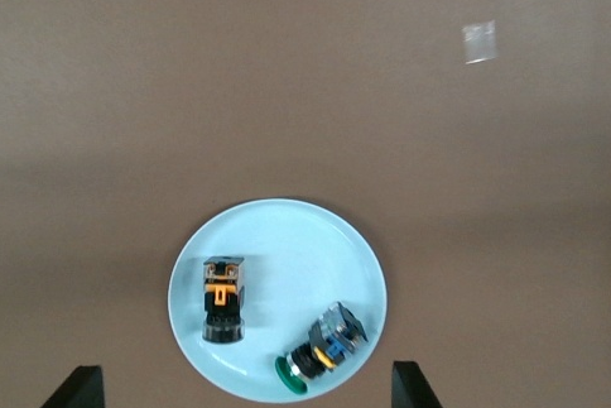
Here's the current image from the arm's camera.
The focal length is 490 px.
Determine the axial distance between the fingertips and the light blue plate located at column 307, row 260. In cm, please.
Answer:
25.9
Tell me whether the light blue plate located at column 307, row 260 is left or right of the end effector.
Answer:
right
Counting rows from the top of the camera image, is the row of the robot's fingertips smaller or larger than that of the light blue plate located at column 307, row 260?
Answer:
larger
